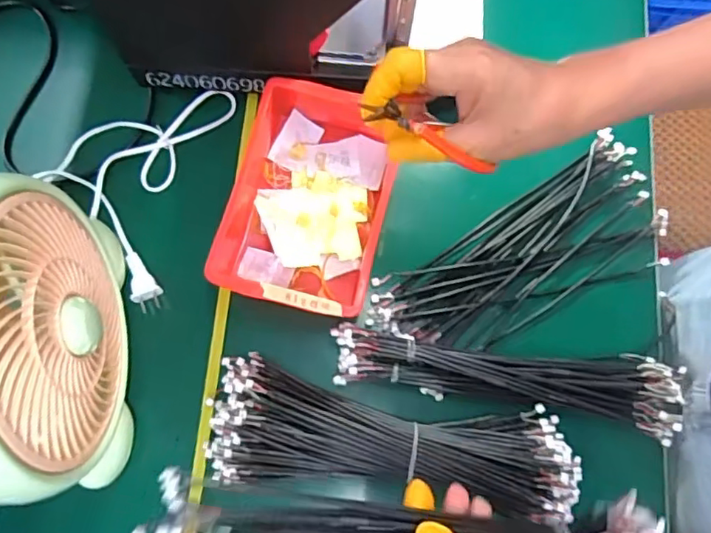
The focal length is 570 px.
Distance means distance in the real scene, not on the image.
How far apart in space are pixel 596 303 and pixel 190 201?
39.1cm

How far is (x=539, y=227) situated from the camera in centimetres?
53.3

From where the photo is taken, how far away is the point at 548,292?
0.524 meters

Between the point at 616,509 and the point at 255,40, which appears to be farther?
the point at 255,40

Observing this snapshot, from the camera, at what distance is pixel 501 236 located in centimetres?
53.1

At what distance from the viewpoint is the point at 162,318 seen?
0.519 m

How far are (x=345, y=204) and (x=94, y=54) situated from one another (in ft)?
1.037

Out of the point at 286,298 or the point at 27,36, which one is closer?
the point at 286,298

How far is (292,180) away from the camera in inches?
21.26

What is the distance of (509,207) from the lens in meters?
0.538

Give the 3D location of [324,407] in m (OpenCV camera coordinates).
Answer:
(-0.026, 0.118, 0.479)

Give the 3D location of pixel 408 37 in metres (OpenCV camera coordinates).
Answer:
(0.046, -0.199, 0.499)

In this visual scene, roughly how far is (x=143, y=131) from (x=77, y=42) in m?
0.138

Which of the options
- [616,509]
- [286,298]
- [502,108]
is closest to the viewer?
[502,108]

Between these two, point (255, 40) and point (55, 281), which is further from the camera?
point (255, 40)

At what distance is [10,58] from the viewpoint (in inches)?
22.20

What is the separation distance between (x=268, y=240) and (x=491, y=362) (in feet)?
0.735

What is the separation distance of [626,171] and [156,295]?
45.1 cm

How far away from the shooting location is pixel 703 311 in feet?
1.529

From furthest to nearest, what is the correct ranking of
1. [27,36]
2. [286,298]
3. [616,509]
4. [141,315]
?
[27,36] → [141,315] → [286,298] → [616,509]

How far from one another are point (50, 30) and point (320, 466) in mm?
498

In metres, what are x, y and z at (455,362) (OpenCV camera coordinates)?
(0.085, 0.082, 0.491)

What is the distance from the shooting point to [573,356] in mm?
502
